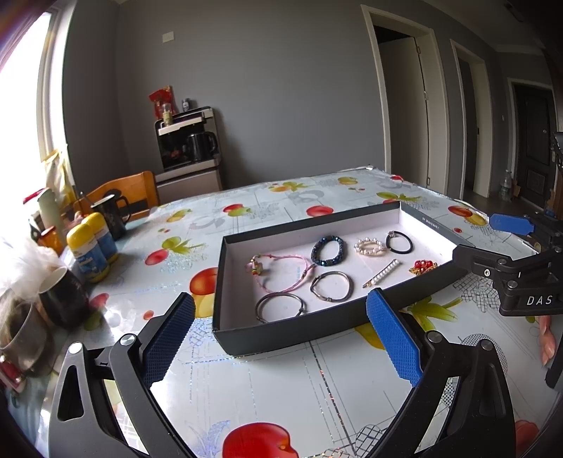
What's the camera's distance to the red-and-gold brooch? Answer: 219 millimeters
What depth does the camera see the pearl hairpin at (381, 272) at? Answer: 237 millimeters
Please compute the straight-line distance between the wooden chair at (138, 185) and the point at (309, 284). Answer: 724 millimeters
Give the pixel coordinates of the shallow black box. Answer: (281, 339)
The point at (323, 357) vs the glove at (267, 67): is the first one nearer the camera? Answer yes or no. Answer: not in the image
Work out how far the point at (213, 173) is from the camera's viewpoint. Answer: 1076 millimeters
